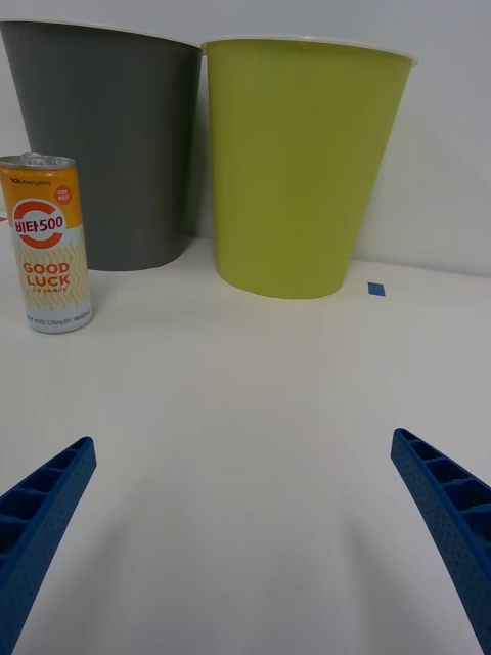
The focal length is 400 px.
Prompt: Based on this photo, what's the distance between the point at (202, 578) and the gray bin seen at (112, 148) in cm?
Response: 37.2

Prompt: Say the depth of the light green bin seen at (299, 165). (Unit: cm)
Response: 35.9

